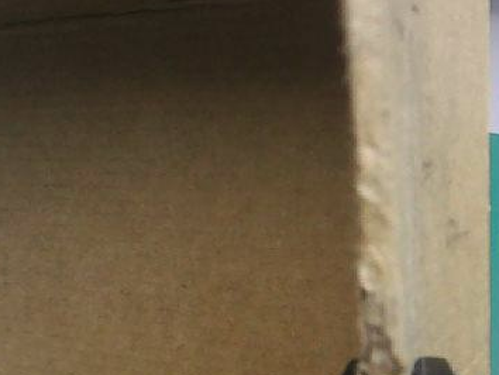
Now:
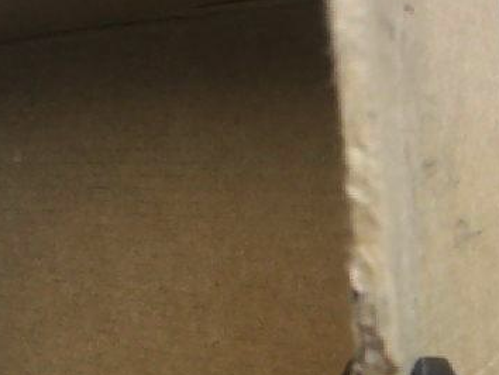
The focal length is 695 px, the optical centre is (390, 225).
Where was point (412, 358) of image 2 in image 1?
moved
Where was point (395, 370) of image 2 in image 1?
moved
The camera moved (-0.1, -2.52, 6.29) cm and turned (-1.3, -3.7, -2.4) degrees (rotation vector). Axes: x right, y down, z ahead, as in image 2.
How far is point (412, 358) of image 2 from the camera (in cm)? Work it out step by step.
In image 1: it moved, so can't triangulate
Depth by eye ≈ 11.0 cm
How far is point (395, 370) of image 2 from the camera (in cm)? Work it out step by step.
In image 1: it moved, so can't triangulate
Depth by eye ≈ 9.9 cm
